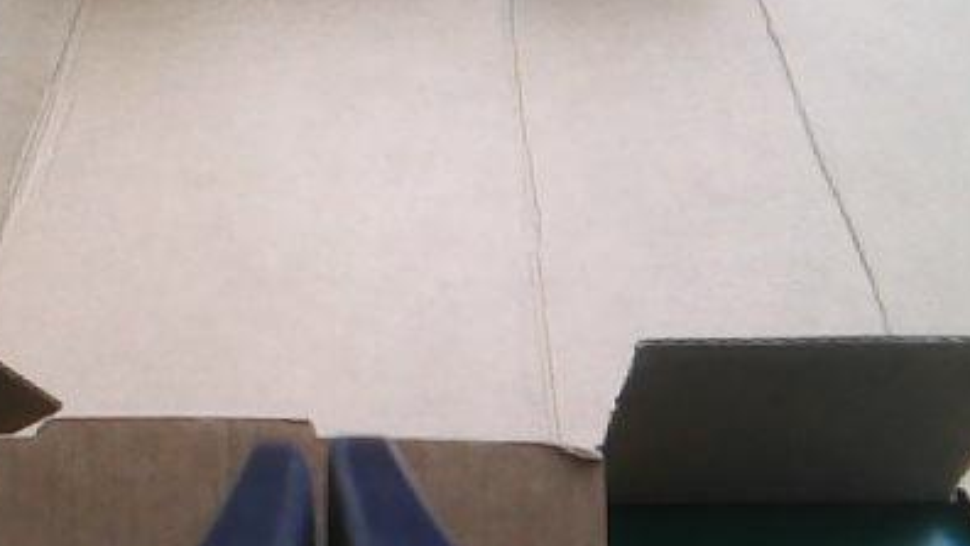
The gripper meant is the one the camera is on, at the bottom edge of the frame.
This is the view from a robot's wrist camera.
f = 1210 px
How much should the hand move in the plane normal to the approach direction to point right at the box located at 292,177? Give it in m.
left by 0.004 and down by 0.053

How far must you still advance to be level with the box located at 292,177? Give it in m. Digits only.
0.260

